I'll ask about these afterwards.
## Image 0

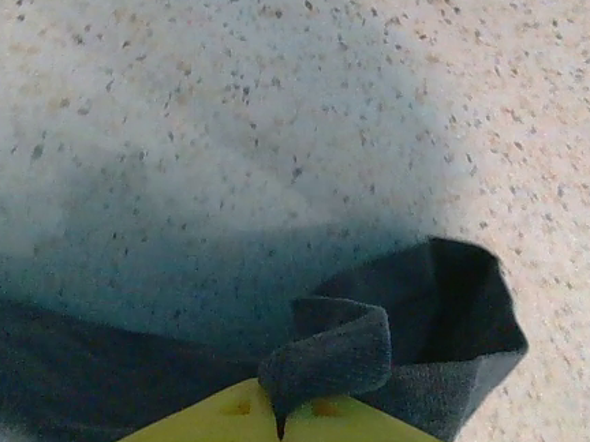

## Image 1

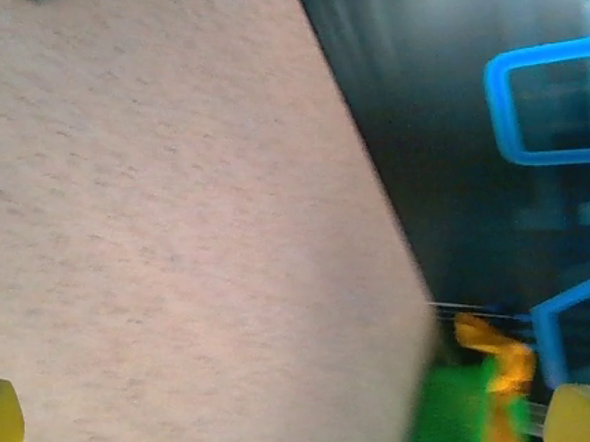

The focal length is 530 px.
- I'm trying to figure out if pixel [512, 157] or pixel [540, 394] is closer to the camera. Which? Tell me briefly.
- Pixel [512, 157], by the look of it.
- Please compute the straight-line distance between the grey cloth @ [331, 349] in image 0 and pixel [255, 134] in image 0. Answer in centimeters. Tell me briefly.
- approx 13 cm
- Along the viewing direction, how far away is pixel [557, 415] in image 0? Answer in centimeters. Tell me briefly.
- Its depth is about 27 cm.
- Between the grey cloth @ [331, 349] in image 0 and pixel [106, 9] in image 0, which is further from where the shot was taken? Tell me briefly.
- Pixel [106, 9] in image 0 is the more distant one.
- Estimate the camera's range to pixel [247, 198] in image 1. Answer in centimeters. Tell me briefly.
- Around 42 cm.
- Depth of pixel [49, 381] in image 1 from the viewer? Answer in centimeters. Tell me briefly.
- About 28 cm from the camera.
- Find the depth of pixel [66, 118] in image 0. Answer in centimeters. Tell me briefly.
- Looks like 18 cm.
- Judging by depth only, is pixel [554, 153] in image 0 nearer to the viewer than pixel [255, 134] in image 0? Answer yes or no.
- No.
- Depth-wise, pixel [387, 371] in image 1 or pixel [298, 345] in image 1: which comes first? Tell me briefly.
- Pixel [298, 345] in image 1, it seems.
